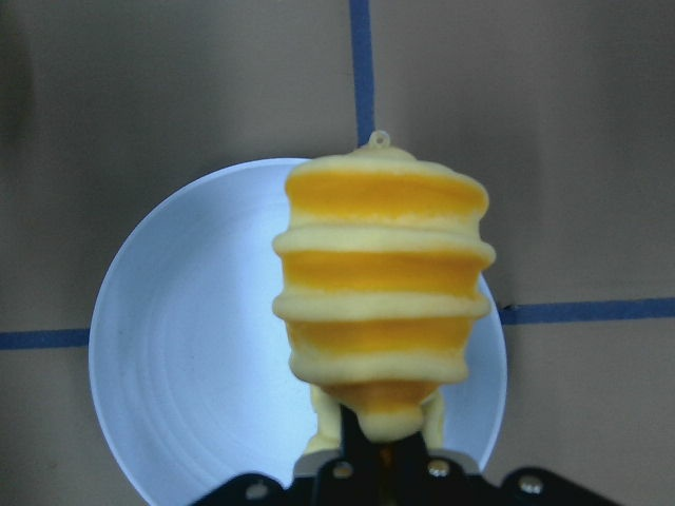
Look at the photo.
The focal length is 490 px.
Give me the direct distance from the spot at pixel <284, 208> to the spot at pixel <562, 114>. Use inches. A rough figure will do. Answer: 6in
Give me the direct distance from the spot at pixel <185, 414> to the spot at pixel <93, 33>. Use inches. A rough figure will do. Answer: 8in
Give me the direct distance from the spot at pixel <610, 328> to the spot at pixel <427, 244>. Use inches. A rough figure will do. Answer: 7in
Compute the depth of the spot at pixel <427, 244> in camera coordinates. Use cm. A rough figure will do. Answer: 13cm
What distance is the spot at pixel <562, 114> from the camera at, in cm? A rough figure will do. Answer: 24cm
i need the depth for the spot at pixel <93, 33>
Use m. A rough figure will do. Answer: 0.26m
